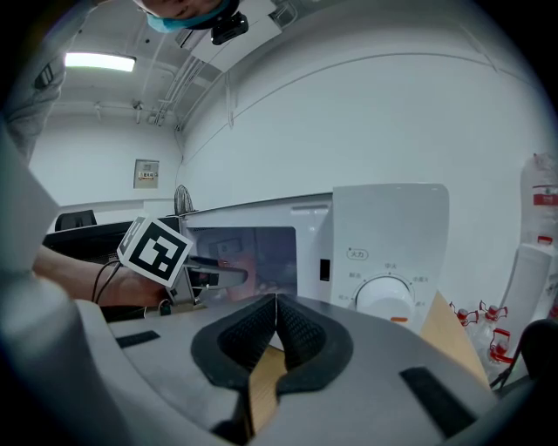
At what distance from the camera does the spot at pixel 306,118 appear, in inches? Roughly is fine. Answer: 31 in
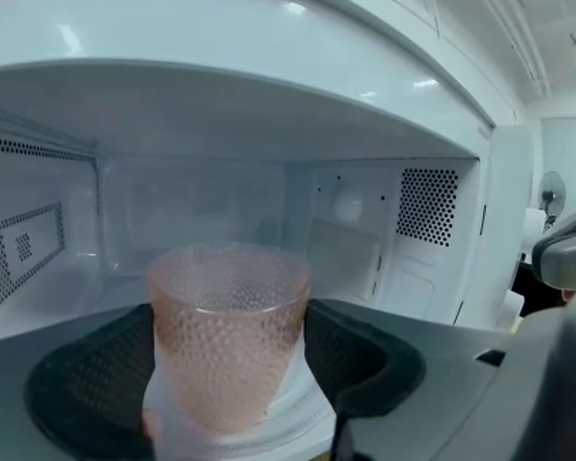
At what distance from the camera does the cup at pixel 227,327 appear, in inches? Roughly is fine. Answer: 3 in
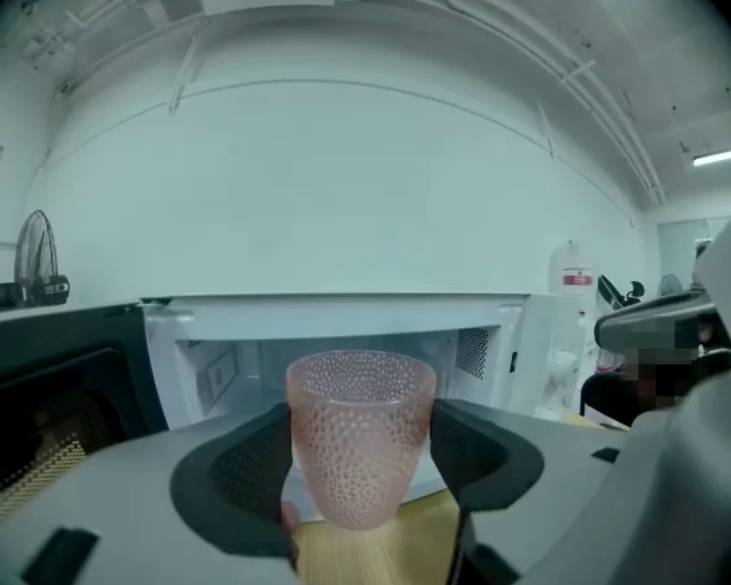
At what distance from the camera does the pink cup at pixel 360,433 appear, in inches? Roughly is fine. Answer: 2 in
